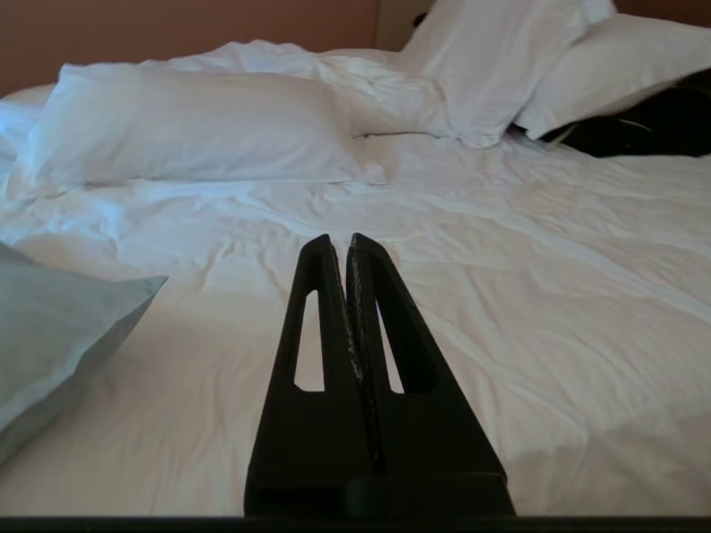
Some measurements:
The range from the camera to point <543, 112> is 119.9 centimeters.
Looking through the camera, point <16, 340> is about 36.3 centimeters away.
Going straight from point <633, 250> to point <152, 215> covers 82.5 centimeters.
